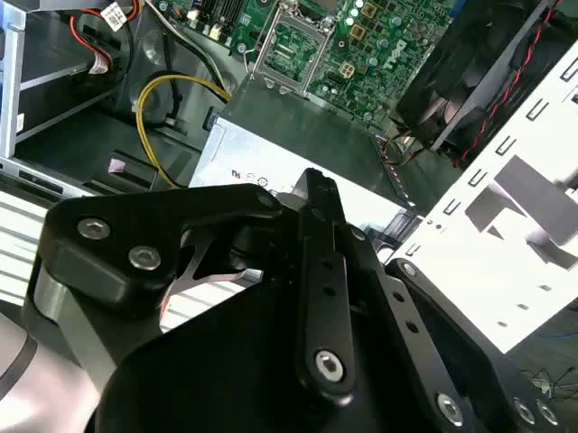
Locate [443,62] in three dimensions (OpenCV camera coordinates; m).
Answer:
(0.106, -0.104, 0.242)

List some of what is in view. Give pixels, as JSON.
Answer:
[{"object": "power-supply box", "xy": [298, 167]}, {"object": "fan", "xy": [470, 82]}]

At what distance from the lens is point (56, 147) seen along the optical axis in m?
0.280

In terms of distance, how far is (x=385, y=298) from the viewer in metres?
0.090

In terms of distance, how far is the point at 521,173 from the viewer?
1.112 feet

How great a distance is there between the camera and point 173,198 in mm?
97

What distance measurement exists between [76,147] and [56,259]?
0.265m

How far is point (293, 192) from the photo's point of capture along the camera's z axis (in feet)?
0.513

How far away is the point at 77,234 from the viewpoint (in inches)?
2.86

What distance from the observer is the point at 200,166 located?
0.223m

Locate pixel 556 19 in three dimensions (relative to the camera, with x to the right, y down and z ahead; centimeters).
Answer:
(13.3, -9.7, 17.6)

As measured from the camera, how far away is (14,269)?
0.264 meters

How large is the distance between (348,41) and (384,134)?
0.318 ft

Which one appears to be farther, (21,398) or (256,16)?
(21,398)

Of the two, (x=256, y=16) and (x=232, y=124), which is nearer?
(x=232, y=124)

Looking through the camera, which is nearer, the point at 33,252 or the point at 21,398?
the point at 33,252

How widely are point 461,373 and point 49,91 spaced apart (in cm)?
28.4

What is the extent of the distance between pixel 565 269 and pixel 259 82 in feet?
1.285
